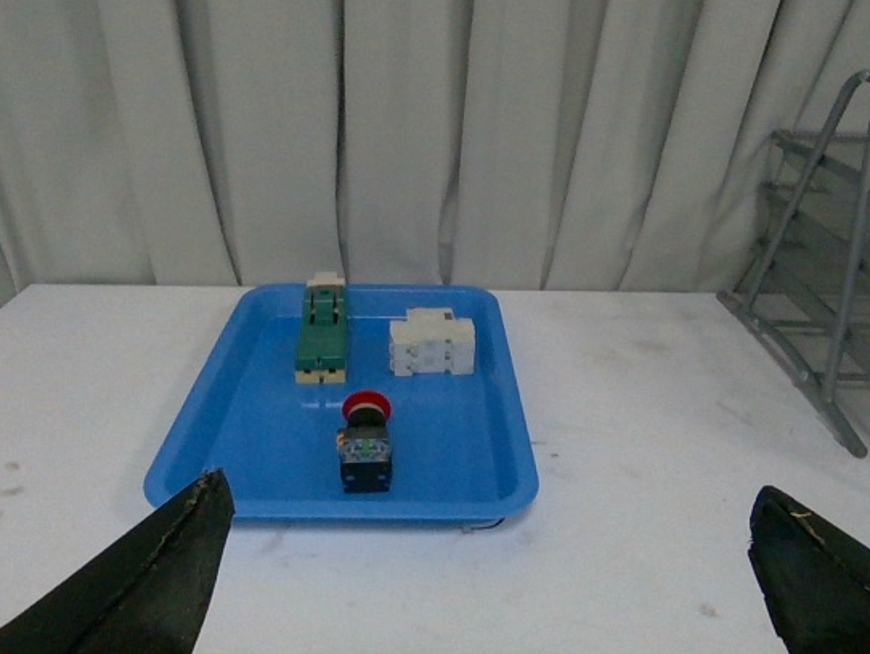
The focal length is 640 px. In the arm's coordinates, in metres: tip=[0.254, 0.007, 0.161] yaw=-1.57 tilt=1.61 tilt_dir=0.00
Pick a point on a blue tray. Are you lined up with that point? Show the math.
Blue tray: pixel (246, 433)
Where the gripper would land if lowered straight down: below the picture
Error right in the picture ≈ -0.146 m
Error up in the picture ≈ 0.346 m
Picture right, in the arm's axes = (cos(yaw), sin(yaw)) = (cos(-1.57), sin(-1.57)) = (0.001, -1.000)
Picture up, in the arm's axes = (-sin(yaw), cos(yaw)) = (1.000, 0.001)
Move = error right × picture right + error up × picture up = -0.146 × (0.001, -1.000) + 0.346 × (1.000, 0.001) = (0.346, 0.146) m
New position = tip + move = (0.254, 0.007) + (0.346, 0.146) = (0.600, 0.153) m
Length of the move = √(0.346² + 0.146²) = 0.376 m
Lined up (within 0.02 m)? 0.376 ≥ 0.02, so no
